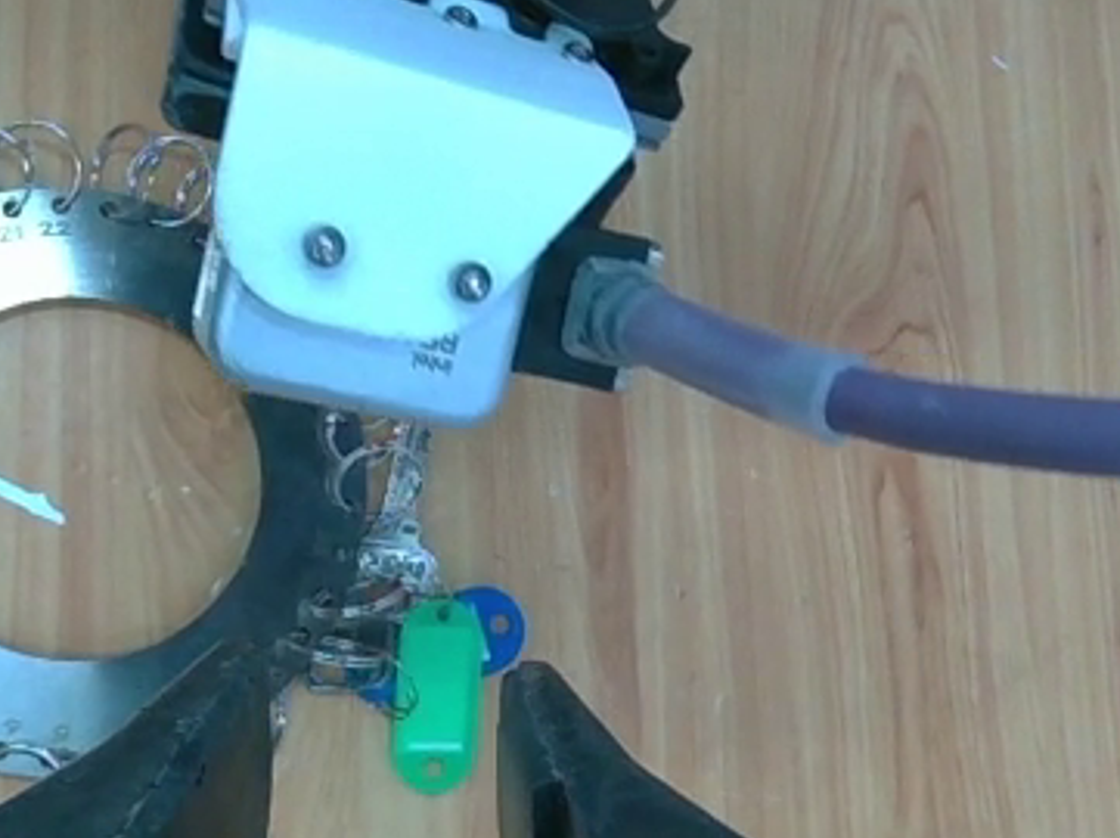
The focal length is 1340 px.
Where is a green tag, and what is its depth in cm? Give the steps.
Position in the image: (442, 634)
Opposite edges: (430, 793), (445, 601)
Size in the image = √((445 - 430)² + (793 - 601)²) = 193 px
Real size ≈ 4.8 cm
Distance from the camera = focal length × real size / size in the image = 1340 × 4.8 / 193 = 33.3 cm
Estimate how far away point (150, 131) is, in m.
0.33
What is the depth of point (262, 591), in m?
0.33
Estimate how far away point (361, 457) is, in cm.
33.7
